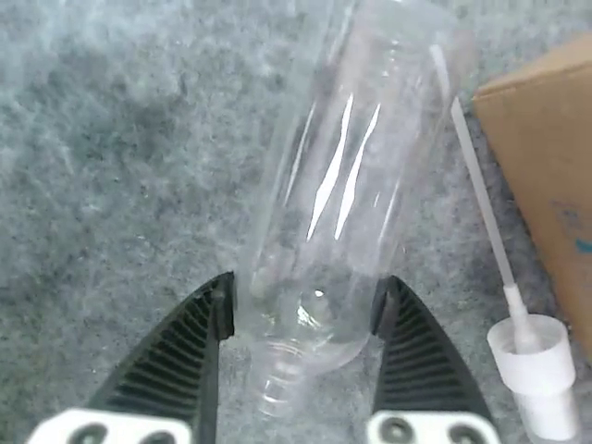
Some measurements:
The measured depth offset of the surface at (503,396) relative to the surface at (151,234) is 2.6 centimeters.
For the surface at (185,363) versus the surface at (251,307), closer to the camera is the surface at (185,363).
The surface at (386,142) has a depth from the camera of 14.1 centimeters.
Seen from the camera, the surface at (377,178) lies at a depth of 14.3 centimeters.
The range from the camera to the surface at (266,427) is 14.8 centimeters.
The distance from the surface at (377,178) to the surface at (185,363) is 8.5 centimeters.
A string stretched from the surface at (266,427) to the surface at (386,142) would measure 10.8 centimeters.
